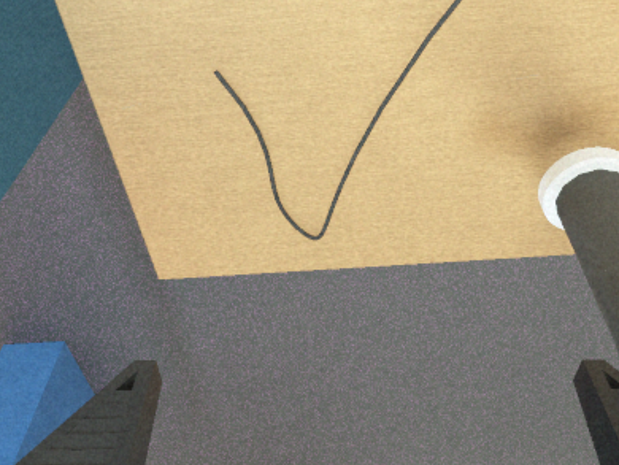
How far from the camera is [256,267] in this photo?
0.656m

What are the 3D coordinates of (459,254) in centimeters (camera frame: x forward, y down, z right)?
(63.8, 2.3, 16.0)

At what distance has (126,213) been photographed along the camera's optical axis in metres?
1.458

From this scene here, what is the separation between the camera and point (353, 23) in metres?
0.469

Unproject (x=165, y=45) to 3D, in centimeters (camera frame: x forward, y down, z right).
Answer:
(48.7, -15.3, -11.7)

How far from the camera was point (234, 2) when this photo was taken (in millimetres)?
461

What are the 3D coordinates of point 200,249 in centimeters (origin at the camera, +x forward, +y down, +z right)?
(64.1, 1.8, -11.4)

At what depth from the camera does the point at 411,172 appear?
567mm

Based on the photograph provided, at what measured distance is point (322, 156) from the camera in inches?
21.91

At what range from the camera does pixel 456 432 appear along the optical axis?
209.1cm

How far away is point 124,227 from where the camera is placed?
58.62 inches

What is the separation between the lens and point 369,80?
0.503 meters
